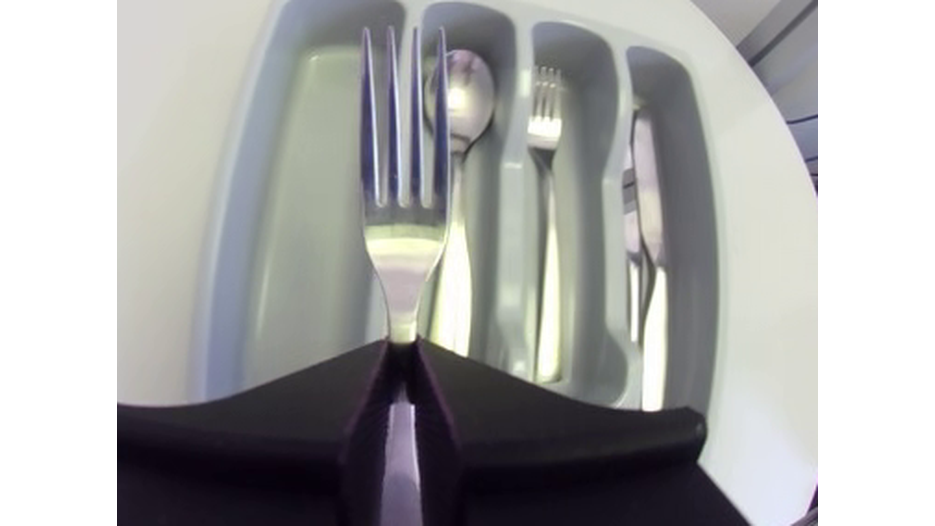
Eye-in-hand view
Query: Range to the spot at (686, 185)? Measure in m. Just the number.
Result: 0.244
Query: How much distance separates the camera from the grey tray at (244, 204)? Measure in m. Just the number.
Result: 0.191
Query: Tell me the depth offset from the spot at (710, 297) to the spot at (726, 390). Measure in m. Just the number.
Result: 0.043
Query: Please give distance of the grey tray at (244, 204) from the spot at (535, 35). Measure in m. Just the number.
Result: 0.196
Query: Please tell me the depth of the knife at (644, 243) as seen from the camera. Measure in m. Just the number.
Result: 0.259
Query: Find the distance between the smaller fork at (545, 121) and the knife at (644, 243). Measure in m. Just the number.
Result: 0.102
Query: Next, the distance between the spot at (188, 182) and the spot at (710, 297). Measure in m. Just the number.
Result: 0.326
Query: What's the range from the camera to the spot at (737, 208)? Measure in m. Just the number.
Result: 0.296
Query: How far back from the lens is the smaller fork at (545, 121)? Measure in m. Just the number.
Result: 0.247
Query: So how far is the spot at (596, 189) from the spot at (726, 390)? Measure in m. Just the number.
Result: 0.182
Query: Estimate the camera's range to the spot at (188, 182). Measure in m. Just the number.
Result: 0.219
